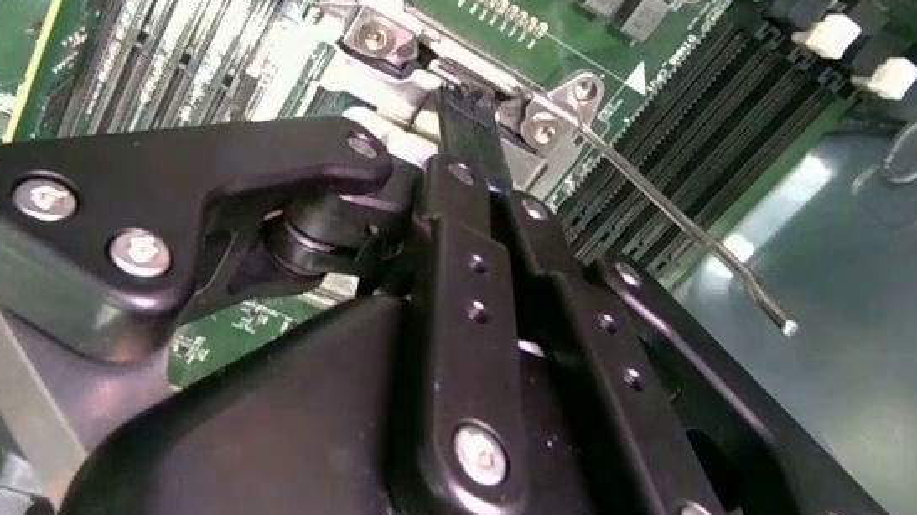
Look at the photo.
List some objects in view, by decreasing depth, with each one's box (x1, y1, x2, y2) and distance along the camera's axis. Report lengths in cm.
- black RAM slot: [562, 15, 853, 273], 16.1 cm
- white plastic connector: [793, 13, 862, 60], 13.6 cm

